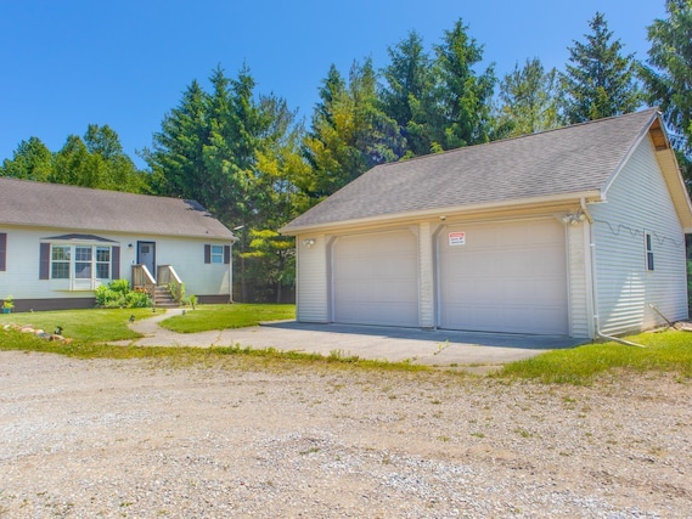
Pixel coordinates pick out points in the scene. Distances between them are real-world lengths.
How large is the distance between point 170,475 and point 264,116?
28503mm

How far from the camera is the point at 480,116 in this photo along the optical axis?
23405 millimetres

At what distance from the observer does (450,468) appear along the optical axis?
3.24m

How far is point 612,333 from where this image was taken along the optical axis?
9.68 meters

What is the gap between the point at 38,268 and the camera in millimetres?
17099

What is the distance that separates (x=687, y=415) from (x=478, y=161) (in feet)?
31.5

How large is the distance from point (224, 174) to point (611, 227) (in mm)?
21332

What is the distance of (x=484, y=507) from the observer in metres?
2.68

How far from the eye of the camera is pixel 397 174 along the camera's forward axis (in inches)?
593

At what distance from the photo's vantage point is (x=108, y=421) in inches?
175

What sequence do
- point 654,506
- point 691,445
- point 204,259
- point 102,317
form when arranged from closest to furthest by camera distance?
point 654,506
point 691,445
point 102,317
point 204,259

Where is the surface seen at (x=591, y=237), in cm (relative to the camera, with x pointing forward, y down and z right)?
(921, -41, 463)

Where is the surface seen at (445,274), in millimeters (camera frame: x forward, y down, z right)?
(11330, 339, 2319)

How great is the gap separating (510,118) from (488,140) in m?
4.43

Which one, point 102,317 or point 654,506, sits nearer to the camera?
point 654,506

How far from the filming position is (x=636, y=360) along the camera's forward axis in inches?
266

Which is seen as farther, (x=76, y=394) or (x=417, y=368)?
(x=417, y=368)

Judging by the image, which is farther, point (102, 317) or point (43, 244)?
point (43, 244)

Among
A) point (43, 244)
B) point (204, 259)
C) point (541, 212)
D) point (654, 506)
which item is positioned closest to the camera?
point (654, 506)

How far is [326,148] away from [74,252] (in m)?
12.4

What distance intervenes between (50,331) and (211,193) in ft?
63.0

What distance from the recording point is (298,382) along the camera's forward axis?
6137mm

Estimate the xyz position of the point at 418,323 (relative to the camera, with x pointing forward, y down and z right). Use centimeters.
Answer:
(1159, 153, 174)
